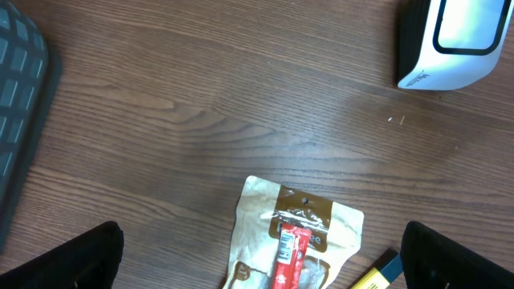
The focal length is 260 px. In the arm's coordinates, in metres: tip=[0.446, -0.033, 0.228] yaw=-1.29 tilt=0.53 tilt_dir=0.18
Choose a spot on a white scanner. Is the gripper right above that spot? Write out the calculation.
White scanner: pixel (452, 29)
Where the gripper would land: (247, 185)
Error right in the image ~ 0.210 m
Error up in the image ~ 0.169 m
Image right, in the arm's axes = (cos(yaw), sin(yaw)) = (cos(-1.29), sin(-1.29)) = (0.277, -0.961)
Image up, in the arm's axes = (-sin(yaw), cos(yaw)) = (0.961, 0.277)
Move = error right * image right + error up * image up = 0.210 * (0.277, -0.961) + 0.169 * (0.961, 0.277) = (0.221, -0.155) m
New position = tip + move = (0.446, -0.033) + (0.221, -0.155) = (0.667, -0.188) m
Length of the move = sqrt(0.221**2 + (-0.155)**2) = 0.270 m
Lined up (within 0.02 m)? 0.270 >= 0.02, so no
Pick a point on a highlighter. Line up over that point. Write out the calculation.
Highlighter: pixel (382, 274)
Where the gripper would land: (247, 185)
Error right in the image ~ 0.164 m
Error up in the image ~ -0.106 m
Image right, in the arm's axes = (cos(yaw), sin(yaw)) = (cos(-1.29), sin(-1.29)) = (0.277, -0.961)
Image up, in the arm's axes = (-sin(yaw), cos(yaw)) = (0.961, 0.277)
Move = error right * image right + error up * image up = 0.164 * (0.277, -0.961) + (-0.106) * (0.961, 0.277) = (-0.056, -0.187) m
New position = tip + move = (0.446, -0.033) + (-0.056, -0.187) = (0.390, -0.220) m
Length of the move = sqrt((-0.056)**2 + (-0.187)**2) = 0.195 m
Lined up before the move (within 0.02 m)? 0.195 >= 0.02, so no
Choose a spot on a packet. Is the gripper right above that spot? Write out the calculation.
Packet: pixel (274, 205)
Where the gripper would land: (247, 185)
Error right in the image ~ 0.032 m
Error up in the image ~ -0.023 m
Image right, in the arm's axes = (cos(yaw), sin(yaw)) = (cos(-1.29), sin(-1.29)) = (0.277, -0.961)
Image up, in the arm's axes = (-sin(yaw), cos(yaw)) = (0.961, 0.277)
Move = error right * image right + error up * image up = 0.032 * (0.277, -0.961) + (-0.023) * (0.961, 0.277) = (-0.013, -0.037) m
New position = tip + move = (0.446, -0.033) + (-0.013, -0.037) = (0.433, -0.070) m
Length of the move = sqrt((-0.013)**2 + (-0.037)**2) = 0.039 m
Lined up (within 0.02 m)? 0.039 >= 0.02, so no
